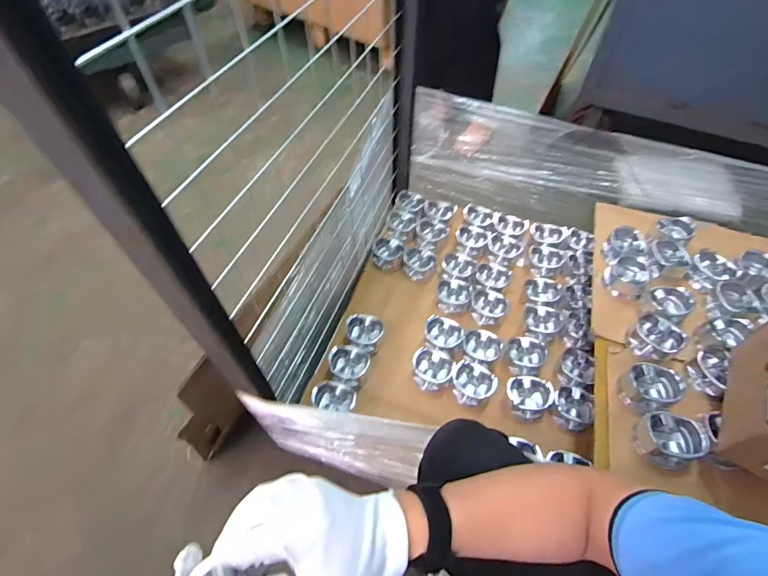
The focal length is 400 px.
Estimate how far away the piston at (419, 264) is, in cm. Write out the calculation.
Opposite edges: (419, 247), (419, 282)
Real size ≈ 8.1 cm
Size in the image = 282 - 247 = 35 px
Distance from the camera = focal length * real size / size in the image = 400 * 8.1 / 35 = 92.6 cm
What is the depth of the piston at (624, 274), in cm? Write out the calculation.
Opposite edges: (601, 276), (653, 276)
Real size ≈ 9.9 cm
Size in the image = 653 - 601 = 52 px
Distance from the camera = focal length * real size / size in the image = 400 * 9.9 / 52 = 76.2 cm
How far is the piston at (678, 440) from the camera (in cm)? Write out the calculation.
Opposite edges: (633, 440), (713, 440)
Real size ≈ 11.5 cm
Size in the image = 713 - 633 = 80 px
Distance from the camera = focal length * real size / size in the image = 400 * 11.5 / 80 = 57.5 cm
